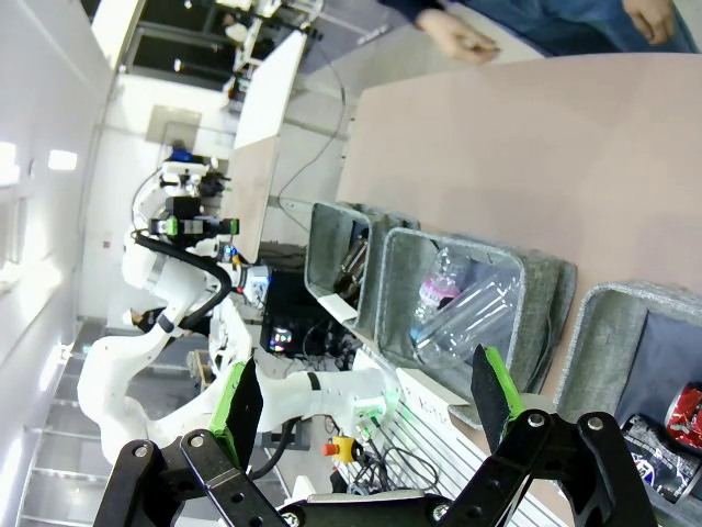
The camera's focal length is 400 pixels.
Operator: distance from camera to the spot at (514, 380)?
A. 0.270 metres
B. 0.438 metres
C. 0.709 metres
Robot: B. 0.438 metres
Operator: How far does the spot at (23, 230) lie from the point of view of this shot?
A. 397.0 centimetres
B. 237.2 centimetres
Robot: B. 237.2 centimetres
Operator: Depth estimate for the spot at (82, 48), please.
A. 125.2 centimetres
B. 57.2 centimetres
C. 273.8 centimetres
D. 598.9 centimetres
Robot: C. 273.8 centimetres
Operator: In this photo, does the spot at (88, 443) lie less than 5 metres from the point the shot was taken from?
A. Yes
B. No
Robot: A. Yes
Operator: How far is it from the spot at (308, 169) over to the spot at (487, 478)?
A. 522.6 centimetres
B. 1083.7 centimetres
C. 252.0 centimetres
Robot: C. 252.0 centimetres
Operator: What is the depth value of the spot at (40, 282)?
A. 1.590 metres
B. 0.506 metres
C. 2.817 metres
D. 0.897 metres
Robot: C. 2.817 metres
